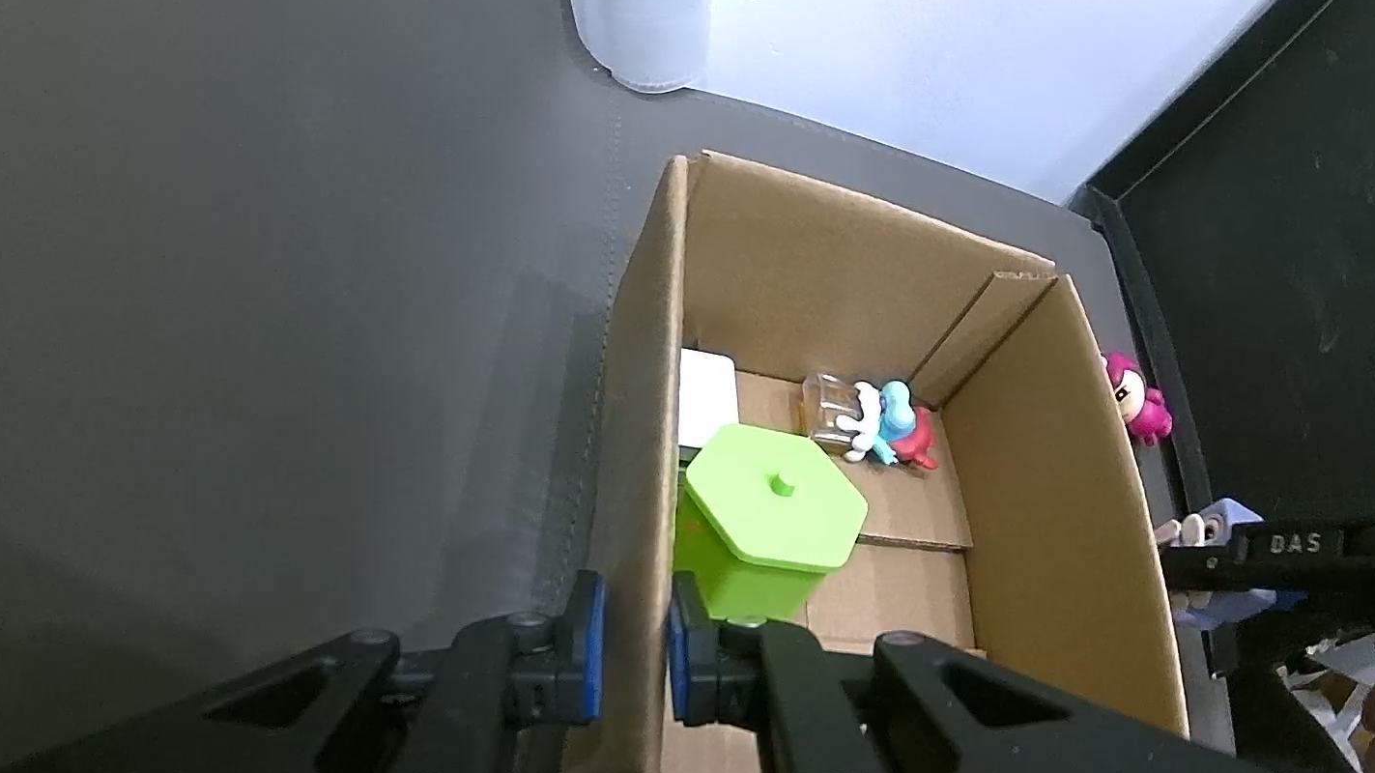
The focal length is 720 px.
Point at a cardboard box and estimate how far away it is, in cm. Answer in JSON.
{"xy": [1022, 555], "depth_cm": 24.2}
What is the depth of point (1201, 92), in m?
0.342
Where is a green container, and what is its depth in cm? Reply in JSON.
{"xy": [770, 515], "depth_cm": 19.5}
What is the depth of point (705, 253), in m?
0.241
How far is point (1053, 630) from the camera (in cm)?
21.8
